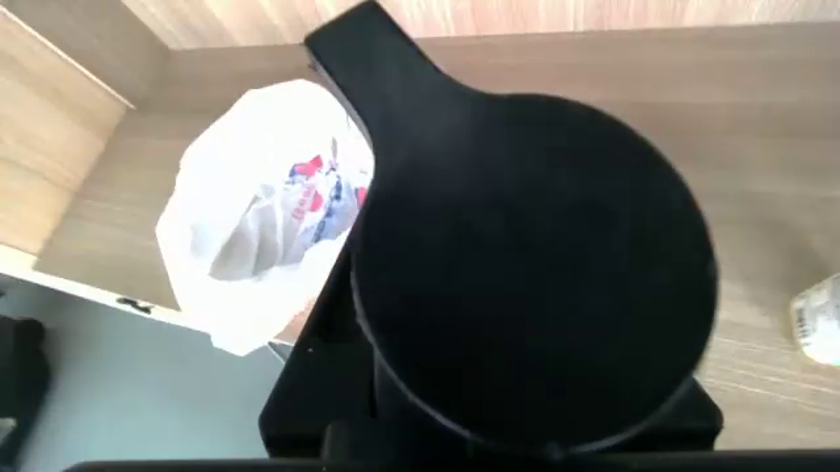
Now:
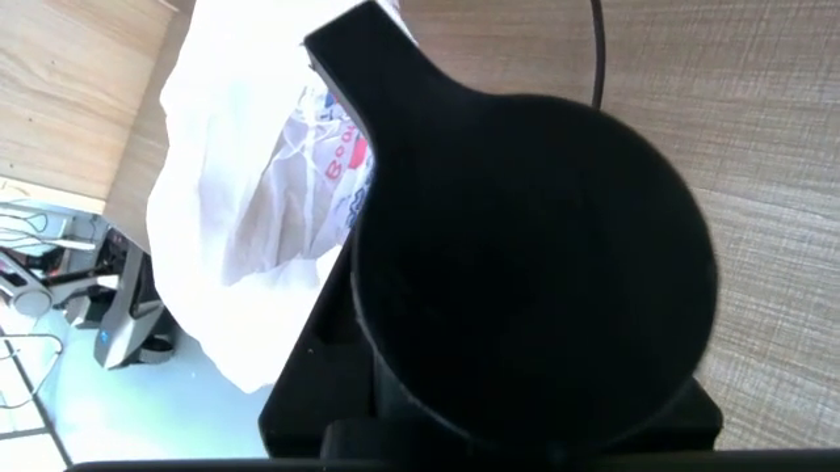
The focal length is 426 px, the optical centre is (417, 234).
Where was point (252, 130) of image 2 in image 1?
[236, 189]
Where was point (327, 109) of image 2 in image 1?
[291, 178]
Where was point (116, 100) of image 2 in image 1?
[67, 171]
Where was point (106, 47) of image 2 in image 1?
[69, 129]
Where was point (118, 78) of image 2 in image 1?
[74, 153]
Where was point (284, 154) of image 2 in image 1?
[259, 204]
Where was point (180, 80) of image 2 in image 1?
[194, 153]
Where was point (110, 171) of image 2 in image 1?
[49, 230]
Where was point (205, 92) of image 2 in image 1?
[208, 162]
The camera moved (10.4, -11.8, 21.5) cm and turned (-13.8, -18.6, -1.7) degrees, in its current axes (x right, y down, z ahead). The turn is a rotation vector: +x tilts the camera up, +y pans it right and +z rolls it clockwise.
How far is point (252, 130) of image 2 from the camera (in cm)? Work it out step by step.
In image 1: (236, 189)
Lens distortion: small
Corrected for the turn = (236, 189) rotated by (13.8, 18.6, 1.7) degrees = (382, 84)
Parallax in x = 382 - 252 = 130 px
Pixels from centre = 382 - 417 = -35 px
Depth = (focal length * move right - pixels from centre * move ahead) / parallax = (426 * 10.4 - (-35) * 21.5) / 130 = (4430.4 - (-752.5)) / 130 = 5182.9 / 130 = 39.9 cm
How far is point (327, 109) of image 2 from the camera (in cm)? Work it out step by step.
In image 1: (291, 178)
Lens distortion: small
Corrected for the turn = (291, 178) rotated by (13.8, 18.6, 1.7) degrees = (433, 70)
Parallax in x = 433 - 327 = 106 px
Pixels from centre = 433 - 417 = 16 px
Depth = (focal length * move right - pixels from centre * move ahead) / parallax = (426 * 10.4 - 16 * 21.5) / 106 = (4430.4 - 344) / 106 = 4086.4 / 106 = 38.6 cm
